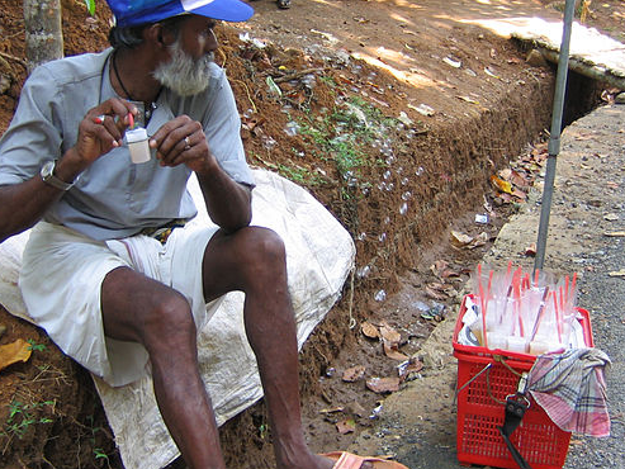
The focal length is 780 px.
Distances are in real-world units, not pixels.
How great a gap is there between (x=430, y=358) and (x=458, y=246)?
2094mm

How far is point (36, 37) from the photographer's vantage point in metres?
3.58

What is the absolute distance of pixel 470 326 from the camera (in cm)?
277

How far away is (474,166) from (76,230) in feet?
14.1

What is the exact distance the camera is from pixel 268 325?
8.38 feet

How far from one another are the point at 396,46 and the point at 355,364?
4067 millimetres

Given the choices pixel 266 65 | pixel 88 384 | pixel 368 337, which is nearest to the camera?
pixel 88 384

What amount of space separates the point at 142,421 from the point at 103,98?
115 centimetres

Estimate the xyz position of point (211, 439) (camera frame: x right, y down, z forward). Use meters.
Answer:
(-0.30, 0.60, 2.29)

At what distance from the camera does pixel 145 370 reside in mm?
2761

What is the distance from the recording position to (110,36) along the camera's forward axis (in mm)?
2643

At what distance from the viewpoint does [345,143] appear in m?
4.90

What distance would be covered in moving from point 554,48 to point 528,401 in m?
6.89

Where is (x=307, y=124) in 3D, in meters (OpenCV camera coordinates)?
(-0.03, -0.70, 4.93)

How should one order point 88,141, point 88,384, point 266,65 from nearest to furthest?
point 88,141 < point 88,384 < point 266,65

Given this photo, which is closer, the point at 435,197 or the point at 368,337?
the point at 368,337

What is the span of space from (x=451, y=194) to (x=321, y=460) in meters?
3.64

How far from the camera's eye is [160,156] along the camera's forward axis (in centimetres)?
233

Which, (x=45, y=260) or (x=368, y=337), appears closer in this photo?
(x=45, y=260)

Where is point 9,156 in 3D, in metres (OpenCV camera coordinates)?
(-0.93, -0.24, 2.41)

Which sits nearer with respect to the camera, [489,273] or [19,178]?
[19,178]

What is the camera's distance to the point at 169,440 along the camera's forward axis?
9.43ft

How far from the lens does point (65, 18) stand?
457 cm
